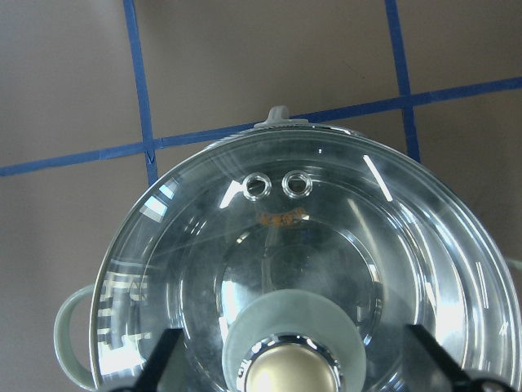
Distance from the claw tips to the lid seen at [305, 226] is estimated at 0.095 meters.
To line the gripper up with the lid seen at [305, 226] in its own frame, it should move 0.015 meters to the right and 0.031 meters up.
